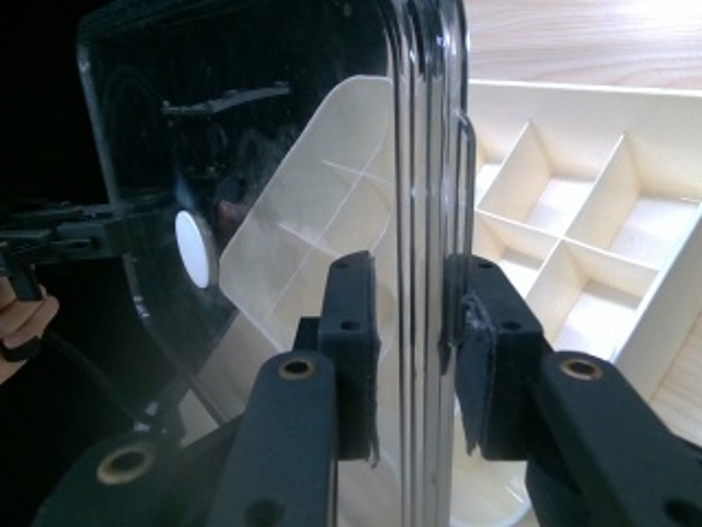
1. For this image, determine the depth of the point at 516,104. (in cm) Roughly is fine.
27 centimetres.
2. the camera and the point at 580,341 more than 10 centimetres apart?
Yes.
3. How far away does the point at 73,238 sit from the point where this was shot in cm? Roughly is fine.
31 centimetres.
4. quick check: the point at 637,211 or the point at 53,400 closer to cam?
The point at 637,211.
5. Estimate the true distance between the point at 44,460 and the point at 637,211. (in cm) Roughly is fine.
142 centimetres.
